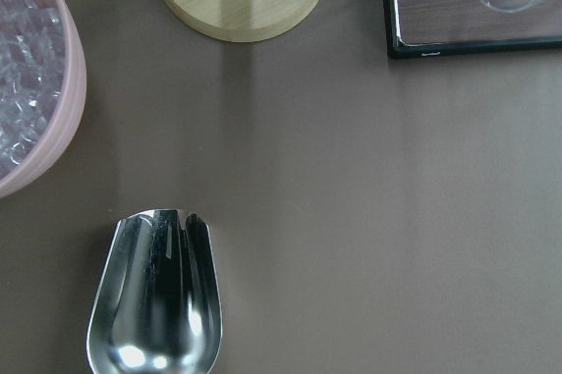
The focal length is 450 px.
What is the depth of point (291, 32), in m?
0.38
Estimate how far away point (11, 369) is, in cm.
36.4
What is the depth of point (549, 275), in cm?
39.4
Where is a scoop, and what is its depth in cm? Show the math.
Pixel: (156, 314)
Edge pixels: (88, 325), (218, 353)
Size in the image = √((218 - 88)² + (353 - 325)²) = 133 px
Physical size ≈ 9.7 cm
Depth = focal length × physical size / size in the image = 450 × 9.7 / 133 = 32.8 cm
